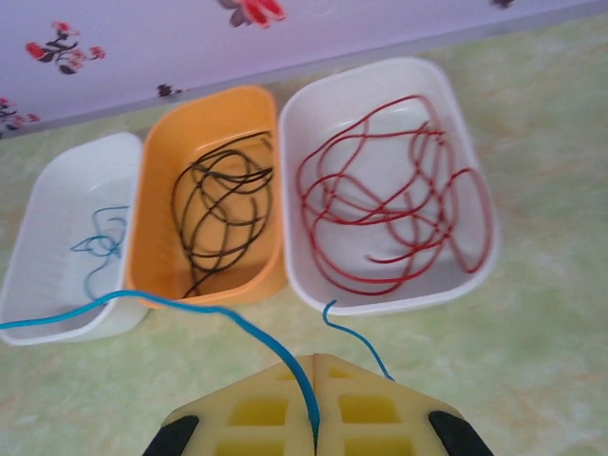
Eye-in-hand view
teleop here, will the white plastic tub located at <334, 102> fit between the pads at 9 cm open? Reply YES or NO.
=> NO
Along the viewing direction, how far away is the orange bin, in centimeters? Round it. Number only.
=> 45
Any idea how far the white plastic tub located at <334, 102> is from the orange bin located at <207, 123>, in centimeters? Round it. Number only.
=> 16
